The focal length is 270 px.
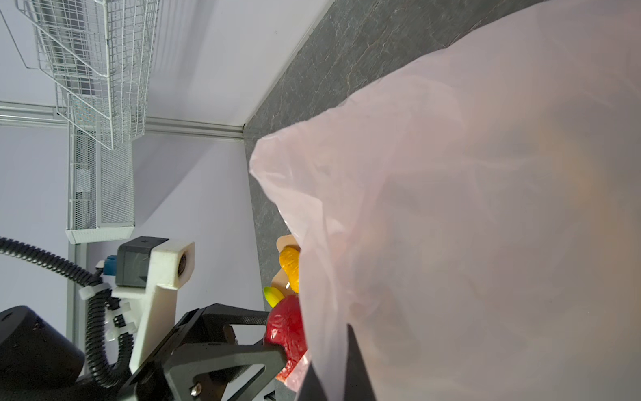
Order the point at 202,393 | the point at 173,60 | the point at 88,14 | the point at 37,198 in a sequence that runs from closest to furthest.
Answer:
the point at 202,393, the point at 88,14, the point at 173,60, the point at 37,198

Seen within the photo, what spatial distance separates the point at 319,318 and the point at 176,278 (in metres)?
0.146

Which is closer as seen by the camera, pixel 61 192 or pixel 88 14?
pixel 88 14

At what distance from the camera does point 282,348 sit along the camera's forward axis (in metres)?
0.200

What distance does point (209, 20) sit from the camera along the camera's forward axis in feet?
1.650

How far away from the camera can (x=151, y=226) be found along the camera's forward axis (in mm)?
719

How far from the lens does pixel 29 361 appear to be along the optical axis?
0.617 ft

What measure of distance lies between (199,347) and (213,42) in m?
0.547

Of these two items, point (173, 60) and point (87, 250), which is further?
point (87, 250)

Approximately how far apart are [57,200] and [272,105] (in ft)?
1.765

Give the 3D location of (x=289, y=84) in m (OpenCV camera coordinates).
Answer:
(-0.065, -0.235, 0.583)

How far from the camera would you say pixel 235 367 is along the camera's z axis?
0.206 metres

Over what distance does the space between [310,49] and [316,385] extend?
540mm

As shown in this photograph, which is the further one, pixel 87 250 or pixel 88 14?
pixel 87 250

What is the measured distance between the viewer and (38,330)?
200 millimetres

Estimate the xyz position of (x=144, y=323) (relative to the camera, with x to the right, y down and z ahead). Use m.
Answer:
(-0.119, 0.077, 0.194)

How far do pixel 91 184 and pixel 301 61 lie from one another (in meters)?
0.499

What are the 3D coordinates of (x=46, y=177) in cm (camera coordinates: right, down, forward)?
(-63.5, -5.1, 66.0)

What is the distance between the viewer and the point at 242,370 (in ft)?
0.677

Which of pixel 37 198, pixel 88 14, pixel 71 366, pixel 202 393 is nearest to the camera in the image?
pixel 202 393

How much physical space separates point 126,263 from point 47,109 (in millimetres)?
750

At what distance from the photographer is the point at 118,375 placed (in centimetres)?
20.3

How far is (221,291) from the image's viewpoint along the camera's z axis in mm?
750
